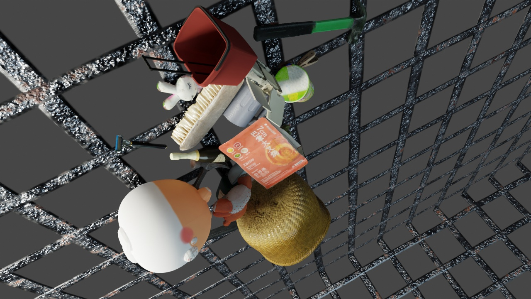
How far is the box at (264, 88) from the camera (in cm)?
90.9
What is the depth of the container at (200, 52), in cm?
77.6
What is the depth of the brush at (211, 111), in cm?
96.3
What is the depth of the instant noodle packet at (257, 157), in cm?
109.4
